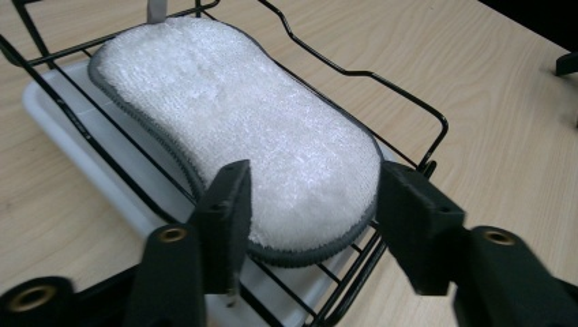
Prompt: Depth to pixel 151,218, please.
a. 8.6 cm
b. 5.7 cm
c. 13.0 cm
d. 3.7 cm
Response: c. 13.0 cm

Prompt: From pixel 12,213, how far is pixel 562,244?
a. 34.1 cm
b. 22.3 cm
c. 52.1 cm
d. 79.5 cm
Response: a. 34.1 cm

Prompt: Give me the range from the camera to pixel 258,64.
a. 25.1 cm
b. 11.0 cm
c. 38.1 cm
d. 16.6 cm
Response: d. 16.6 cm

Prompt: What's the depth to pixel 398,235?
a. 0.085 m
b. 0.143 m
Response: a. 0.085 m

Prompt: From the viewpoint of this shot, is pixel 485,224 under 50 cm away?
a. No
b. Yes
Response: b. Yes

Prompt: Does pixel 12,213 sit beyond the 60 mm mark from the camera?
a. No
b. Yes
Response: b. Yes

